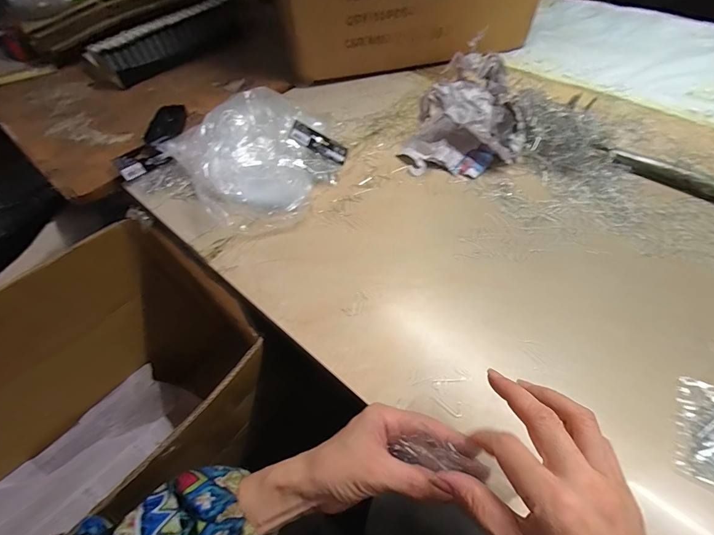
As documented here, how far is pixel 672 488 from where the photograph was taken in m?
0.300

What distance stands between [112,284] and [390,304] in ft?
1.625

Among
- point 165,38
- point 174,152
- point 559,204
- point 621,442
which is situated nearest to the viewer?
point 621,442

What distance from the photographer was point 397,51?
2.352 feet

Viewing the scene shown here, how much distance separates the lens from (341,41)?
2.192 ft

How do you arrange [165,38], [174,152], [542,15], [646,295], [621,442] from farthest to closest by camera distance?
1. [542,15]
2. [165,38]
3. [174,152]
4. [646,295]
5. [621,442]

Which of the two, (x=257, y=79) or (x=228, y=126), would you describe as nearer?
(x=228, y=126)

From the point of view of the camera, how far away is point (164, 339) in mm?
872

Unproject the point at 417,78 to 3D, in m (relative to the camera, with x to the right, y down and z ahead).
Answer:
(0.129, -0.403, 0.737)

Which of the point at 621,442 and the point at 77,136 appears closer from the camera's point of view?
the point at 621,442

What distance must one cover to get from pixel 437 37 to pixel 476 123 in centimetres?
32.7

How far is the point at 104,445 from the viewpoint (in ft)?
2.411

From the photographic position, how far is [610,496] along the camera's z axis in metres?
0.183

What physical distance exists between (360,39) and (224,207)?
1.424ft

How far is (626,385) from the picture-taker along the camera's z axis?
0.352 metres

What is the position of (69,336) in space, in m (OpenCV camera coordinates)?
(-0.487, 0.116, 0.601)

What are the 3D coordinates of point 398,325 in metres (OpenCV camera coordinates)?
(0.049, 0.068, 0.407)

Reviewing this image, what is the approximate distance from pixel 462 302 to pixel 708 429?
244 millimetres

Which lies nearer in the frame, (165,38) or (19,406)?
(19,406)

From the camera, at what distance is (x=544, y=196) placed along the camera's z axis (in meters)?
0.509

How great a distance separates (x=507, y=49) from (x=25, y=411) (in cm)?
120.5

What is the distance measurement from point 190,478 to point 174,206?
15.99 inches

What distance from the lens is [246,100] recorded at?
0.563 m
